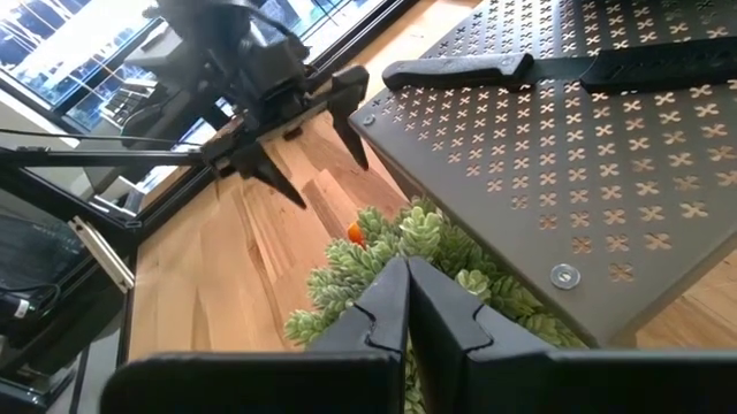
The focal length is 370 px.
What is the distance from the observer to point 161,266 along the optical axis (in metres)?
0.59

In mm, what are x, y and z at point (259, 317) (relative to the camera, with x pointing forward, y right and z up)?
(403, -126, -120)

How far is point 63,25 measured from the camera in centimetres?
276.3

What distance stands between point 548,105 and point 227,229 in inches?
19.08

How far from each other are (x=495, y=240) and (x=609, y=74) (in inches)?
3.68

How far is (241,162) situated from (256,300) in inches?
6.53

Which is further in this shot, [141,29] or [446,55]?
[141,29]

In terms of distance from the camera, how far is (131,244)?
66.8 centimetres

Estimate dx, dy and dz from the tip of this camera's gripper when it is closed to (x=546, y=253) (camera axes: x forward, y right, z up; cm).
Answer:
(3.1, 5.3, 0.1)

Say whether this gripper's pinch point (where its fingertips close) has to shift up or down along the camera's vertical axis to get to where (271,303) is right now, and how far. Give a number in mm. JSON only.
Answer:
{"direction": "down", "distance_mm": 86}

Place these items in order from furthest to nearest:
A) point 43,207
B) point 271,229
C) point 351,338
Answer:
point 43,207, point 271,229, point 351,338

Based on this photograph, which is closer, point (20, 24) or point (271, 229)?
point (271, 229)

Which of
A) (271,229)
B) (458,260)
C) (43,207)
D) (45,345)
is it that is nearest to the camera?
(458,260)

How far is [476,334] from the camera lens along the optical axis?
0.06 meters

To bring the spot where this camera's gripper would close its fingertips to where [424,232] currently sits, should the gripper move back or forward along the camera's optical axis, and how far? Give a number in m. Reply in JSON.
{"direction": "forward", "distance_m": 0.059}

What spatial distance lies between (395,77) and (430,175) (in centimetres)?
9.7

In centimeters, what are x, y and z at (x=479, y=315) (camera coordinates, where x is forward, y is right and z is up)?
(7.0, 1.9, -2.0)

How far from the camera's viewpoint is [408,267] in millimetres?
96

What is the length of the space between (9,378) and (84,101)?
207.3 centimetres

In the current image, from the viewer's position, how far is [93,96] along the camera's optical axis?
9.959 ft

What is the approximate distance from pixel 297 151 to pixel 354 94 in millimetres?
222

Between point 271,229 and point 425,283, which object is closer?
point 425,283

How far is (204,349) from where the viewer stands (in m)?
0.42

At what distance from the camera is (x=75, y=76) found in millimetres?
2928

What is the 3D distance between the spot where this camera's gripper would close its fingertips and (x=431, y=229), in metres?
0.06

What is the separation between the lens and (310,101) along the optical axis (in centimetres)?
37.5

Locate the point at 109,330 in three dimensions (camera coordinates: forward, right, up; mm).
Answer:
(1383, -996, -462)
